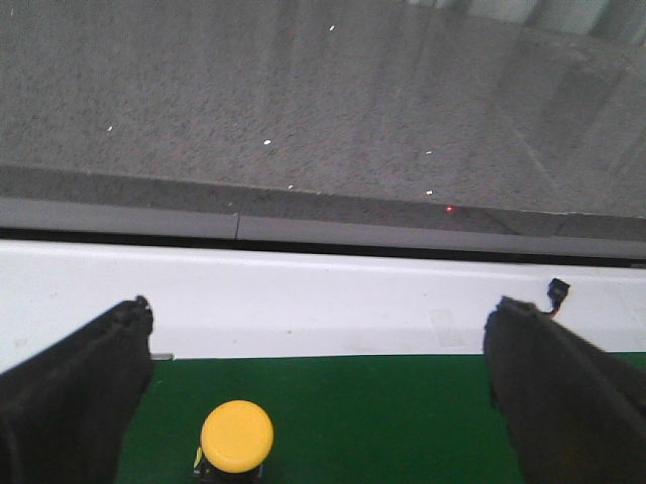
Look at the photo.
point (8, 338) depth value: 42.1 cm
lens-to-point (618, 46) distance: 112.2 cm
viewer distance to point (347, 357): 39.4 cm
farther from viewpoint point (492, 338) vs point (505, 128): point (505, 128)
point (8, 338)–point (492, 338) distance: 44.1 cm
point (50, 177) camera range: 45.1 cm
